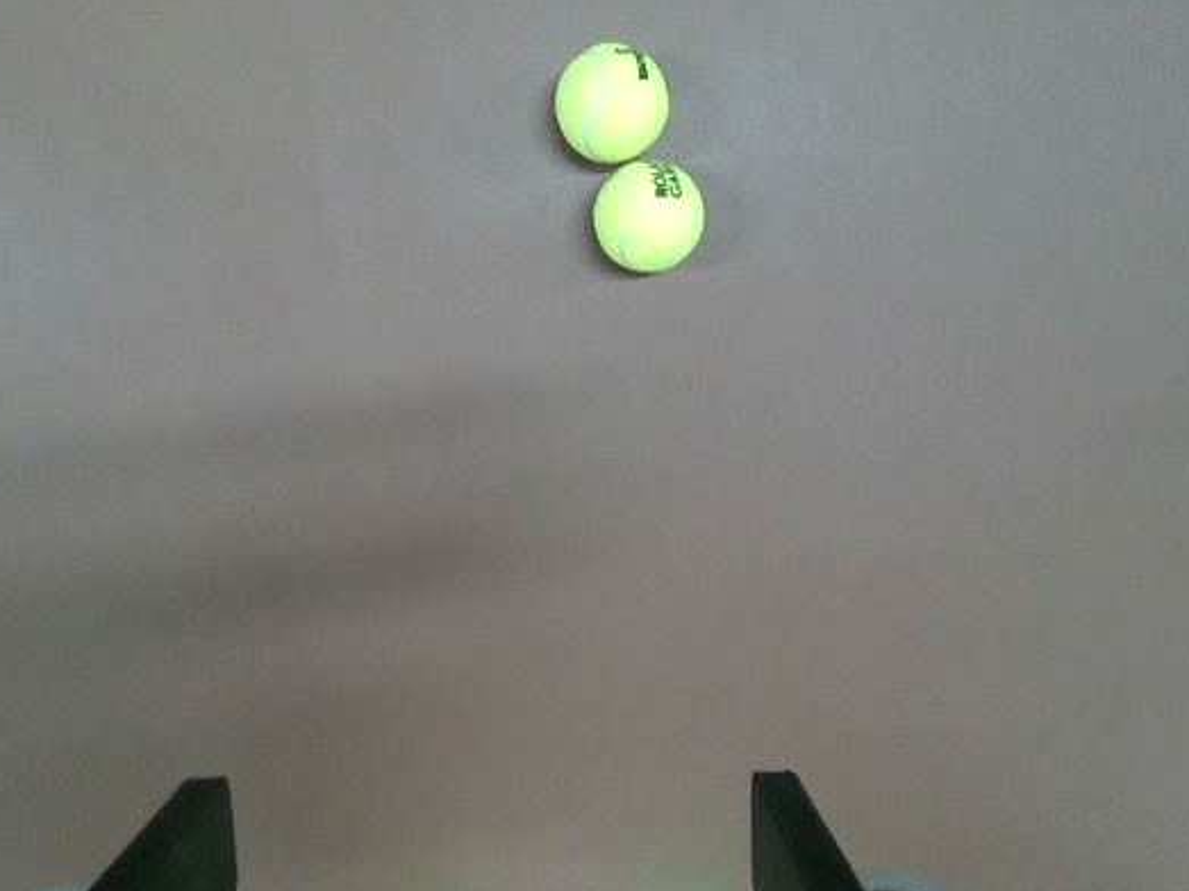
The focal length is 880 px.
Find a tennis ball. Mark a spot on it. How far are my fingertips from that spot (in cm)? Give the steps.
Where the fingertips would meet: at (493, 787), depth ≈ 16.4 cm
Tennis ball: at (608, 89), depth ≈ 50.1 cm
Forward = object depth - fingertip depth = 50.1 - 16.4 = 33.7 cm
Right of the fingertips ≈ 4.3 cm
Down from the fingertips ≈ -27.6 cm
Total distance = sqrt(forward^2 + right^2 + down^2) = sqrt(33.7^2 + 4.3^2 + (-27.6)^2) = 43.8 cm
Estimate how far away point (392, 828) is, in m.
0.682
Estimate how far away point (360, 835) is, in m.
0.683
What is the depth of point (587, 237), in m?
0.582
